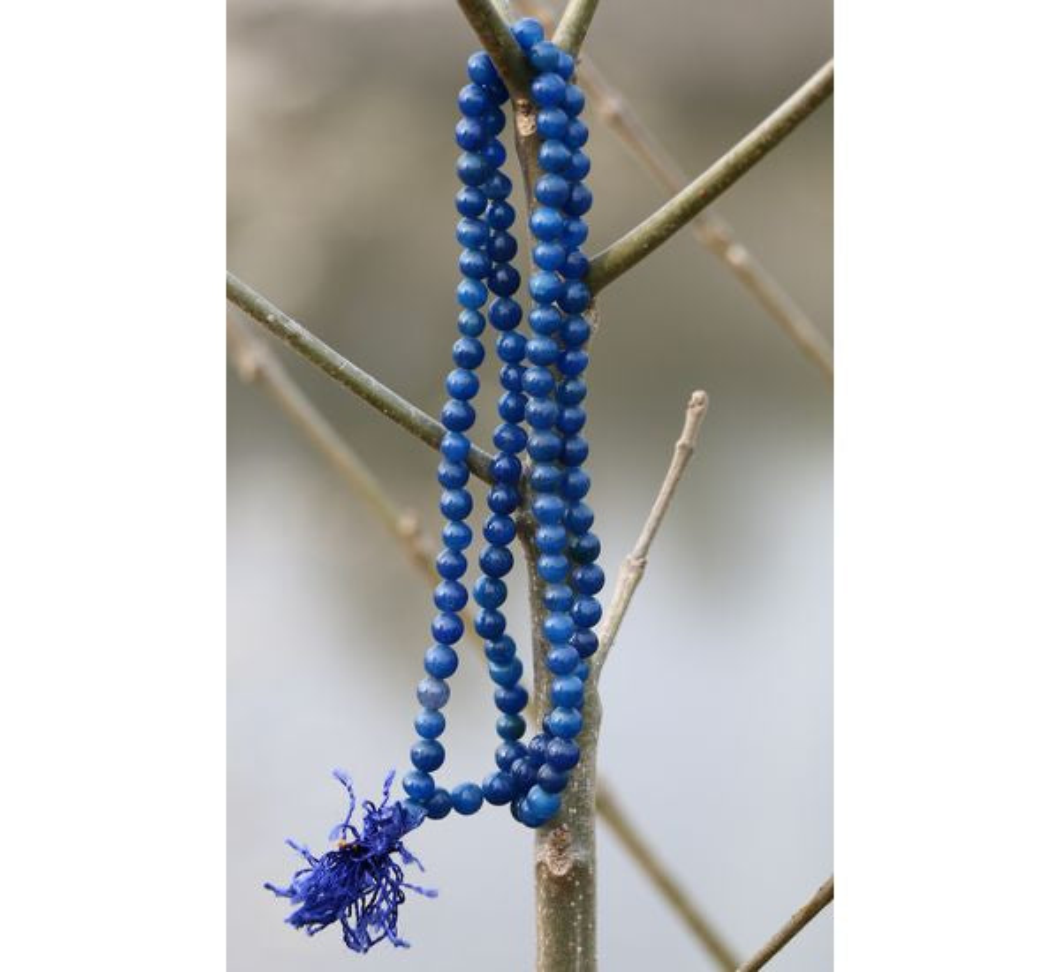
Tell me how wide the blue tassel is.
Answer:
Roughly 4.0 cm
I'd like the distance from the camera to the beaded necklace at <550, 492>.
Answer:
Roughly 57.0 cm
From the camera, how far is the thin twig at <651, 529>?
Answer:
Roughly 61.7 cm
